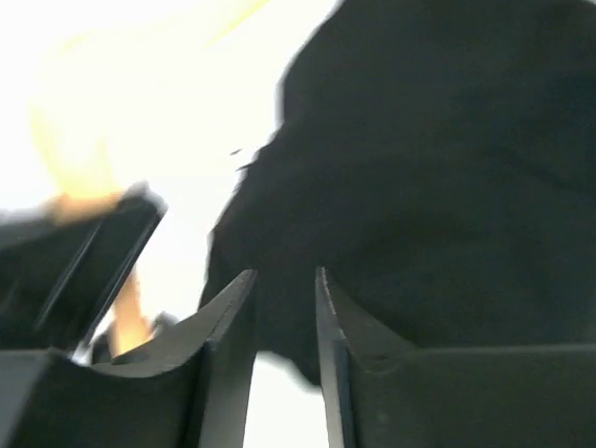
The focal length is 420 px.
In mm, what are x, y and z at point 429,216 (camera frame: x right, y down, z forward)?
(89, -5, 280)

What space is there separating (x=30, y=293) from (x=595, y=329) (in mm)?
315

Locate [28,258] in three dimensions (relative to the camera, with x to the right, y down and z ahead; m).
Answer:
(-0.123, 0.016, 0.188)

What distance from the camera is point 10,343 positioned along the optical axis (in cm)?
18.7

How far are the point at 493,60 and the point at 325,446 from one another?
14.35 inches

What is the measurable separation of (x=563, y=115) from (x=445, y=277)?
0.435 ft

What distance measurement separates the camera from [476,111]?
285mm

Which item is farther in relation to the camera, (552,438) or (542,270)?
(542,270)

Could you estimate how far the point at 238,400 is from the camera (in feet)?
0.33

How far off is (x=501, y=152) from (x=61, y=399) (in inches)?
11.66

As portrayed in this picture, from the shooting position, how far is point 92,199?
203 millimetres

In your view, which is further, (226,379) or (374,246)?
(374,246)

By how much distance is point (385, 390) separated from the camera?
0.04 meters

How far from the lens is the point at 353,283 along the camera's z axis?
287 mm

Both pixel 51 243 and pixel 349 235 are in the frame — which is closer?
pixel 51 243

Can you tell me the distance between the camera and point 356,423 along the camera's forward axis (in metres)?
0.06

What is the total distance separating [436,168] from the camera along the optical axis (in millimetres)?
284

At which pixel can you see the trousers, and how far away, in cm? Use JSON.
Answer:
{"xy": [457, 157], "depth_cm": 28.3}
